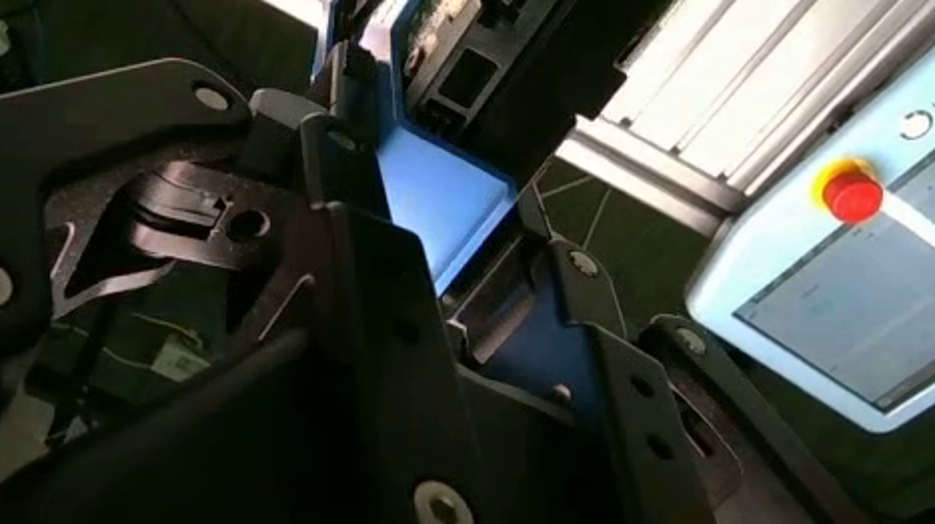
For my lab report, what is the width of the red button in mm?
29 mm
